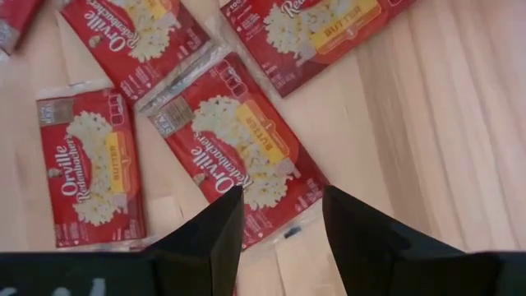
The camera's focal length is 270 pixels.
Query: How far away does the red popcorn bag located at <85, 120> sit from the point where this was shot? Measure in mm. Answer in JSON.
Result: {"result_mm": 272}
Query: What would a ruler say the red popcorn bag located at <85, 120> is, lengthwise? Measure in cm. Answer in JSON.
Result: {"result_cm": 15.4}
